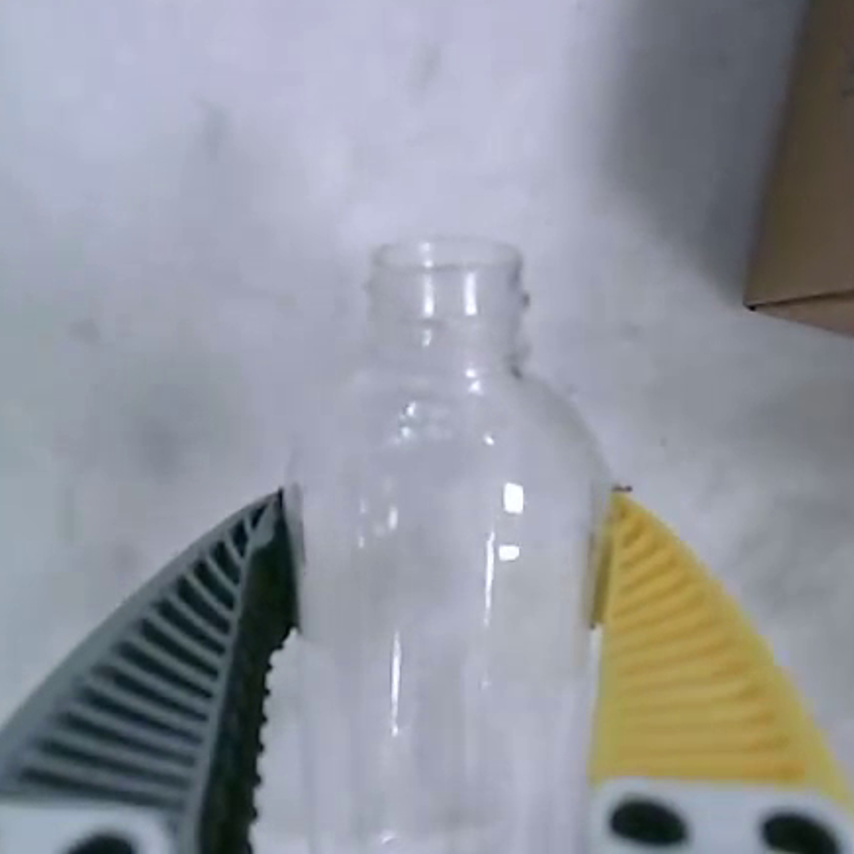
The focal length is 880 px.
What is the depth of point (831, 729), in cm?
16.1
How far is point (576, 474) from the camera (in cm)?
13.4
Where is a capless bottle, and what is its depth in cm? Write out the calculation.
Pixel: (449, 406)
Edges: (306, 545), (594, 545)
Size in the image = 594 - 306 = 288 px
Actual size ≈ 4.3 cm
Distance from the camera = focal length × actual size / size in the image = 880 × 4.3 / 288 = 13.1 cm
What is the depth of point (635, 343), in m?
0.159
